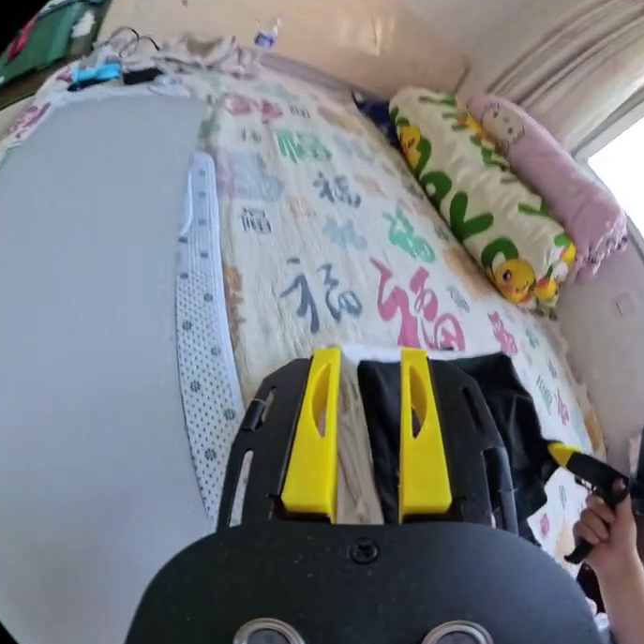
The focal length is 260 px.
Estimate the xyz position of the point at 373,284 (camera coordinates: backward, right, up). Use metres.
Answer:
(-0.382, 0.075, 0.056)

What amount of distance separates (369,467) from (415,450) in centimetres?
13.4

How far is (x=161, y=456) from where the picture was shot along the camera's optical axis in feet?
0.579

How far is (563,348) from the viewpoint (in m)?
0.760

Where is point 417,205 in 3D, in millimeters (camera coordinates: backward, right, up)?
(-634, 242, 315)

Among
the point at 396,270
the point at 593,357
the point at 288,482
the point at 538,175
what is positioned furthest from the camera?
the point at 593,357

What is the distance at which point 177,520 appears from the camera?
0.154 metres

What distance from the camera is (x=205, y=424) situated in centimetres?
20.5

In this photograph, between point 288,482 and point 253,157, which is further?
point 253,157

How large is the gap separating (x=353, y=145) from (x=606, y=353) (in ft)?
4.092

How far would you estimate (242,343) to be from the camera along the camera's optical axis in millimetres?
257

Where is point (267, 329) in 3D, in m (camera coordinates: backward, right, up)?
(-0.276, -0.057, -0.007)

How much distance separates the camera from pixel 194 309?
0.829 ft

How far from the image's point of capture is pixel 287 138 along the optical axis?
0.524 metres

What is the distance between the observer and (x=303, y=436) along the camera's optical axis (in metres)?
0.077

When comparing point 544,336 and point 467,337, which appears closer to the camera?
point 467,337

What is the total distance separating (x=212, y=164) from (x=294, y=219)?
176mm

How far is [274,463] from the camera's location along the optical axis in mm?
69

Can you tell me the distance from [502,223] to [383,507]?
2.270ft

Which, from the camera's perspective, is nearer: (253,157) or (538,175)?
(253,157)

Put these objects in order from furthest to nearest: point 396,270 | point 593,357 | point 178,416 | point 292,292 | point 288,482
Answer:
point 593,357 > point 396,270 > point 292,292 > point 178,416 > point 288,482

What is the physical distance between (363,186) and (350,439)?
534mm

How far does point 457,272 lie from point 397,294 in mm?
263
